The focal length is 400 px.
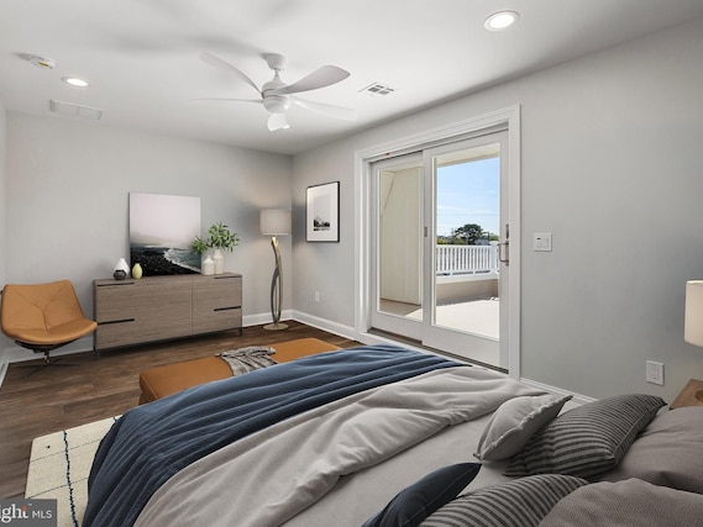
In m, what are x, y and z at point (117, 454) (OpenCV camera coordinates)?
(-0.76, 0.63, 1.35)

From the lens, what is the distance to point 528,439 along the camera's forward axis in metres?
1.05

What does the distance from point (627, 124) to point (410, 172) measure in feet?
6.79

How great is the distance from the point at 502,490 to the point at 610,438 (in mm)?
403

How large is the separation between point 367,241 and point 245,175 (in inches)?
78.5

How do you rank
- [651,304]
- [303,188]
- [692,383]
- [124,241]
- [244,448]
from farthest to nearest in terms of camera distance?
[303,188] > [124,241] > [651,304] > [692,383] > [244,448]

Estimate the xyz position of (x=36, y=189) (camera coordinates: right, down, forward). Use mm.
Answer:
(-3116, -736, 4118)

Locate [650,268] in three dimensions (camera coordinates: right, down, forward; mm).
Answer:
(1775, 29, 2323)

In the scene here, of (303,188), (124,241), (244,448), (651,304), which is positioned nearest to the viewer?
(244,448)

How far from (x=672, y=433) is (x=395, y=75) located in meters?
2.79

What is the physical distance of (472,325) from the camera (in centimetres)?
359

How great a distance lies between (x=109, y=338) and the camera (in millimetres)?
4056

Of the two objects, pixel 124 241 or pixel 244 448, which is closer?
pixel 244 448

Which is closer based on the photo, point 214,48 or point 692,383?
point 692,383

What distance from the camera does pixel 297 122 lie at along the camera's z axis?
4.22 meters

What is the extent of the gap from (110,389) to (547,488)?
3.39 meters

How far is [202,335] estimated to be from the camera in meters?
4.89

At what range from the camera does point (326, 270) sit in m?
5.15

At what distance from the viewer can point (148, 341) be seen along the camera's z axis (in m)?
4.29

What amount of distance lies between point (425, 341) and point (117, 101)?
3.59m

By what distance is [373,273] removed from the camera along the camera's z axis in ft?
15.0

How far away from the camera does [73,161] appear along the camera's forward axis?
428 cm

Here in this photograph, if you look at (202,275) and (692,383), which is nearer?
(692,383)
